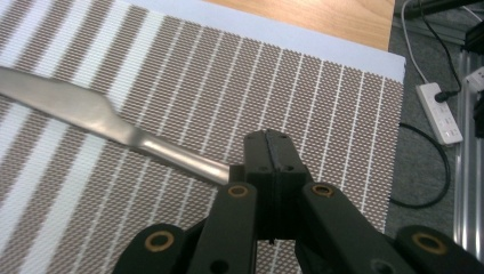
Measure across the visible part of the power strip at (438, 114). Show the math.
Actual span ≈ 21.2 cm
Opposite edges: (425, 85), (452, 143)
Span in pixels = √((452 − 425)² + (143 − 85)²) = 64 px
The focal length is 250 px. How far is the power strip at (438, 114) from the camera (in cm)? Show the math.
Depth = focal length × actual span ÷ span in pixels = 250 × 21.2 ÷ 64 = 82.8 cm
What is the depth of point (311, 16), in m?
0.18
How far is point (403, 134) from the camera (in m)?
0.83
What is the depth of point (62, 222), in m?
0.12
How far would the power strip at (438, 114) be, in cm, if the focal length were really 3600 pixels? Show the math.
Depth = focal length × actual span ÷ span in pixels = 3600 × 21.2 ÷ 64 = 1192.5 cm
